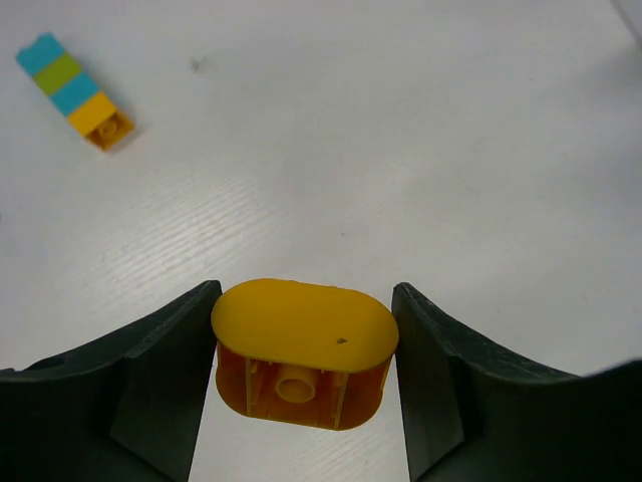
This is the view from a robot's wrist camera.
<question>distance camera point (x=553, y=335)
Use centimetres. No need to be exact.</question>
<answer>30</answer>
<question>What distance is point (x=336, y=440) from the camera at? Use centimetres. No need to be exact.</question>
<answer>29</answer>
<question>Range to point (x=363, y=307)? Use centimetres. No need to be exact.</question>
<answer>13</answer>
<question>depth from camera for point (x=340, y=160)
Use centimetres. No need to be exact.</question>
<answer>30</answer>
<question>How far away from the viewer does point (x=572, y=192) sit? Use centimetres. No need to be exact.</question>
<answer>31</answer>
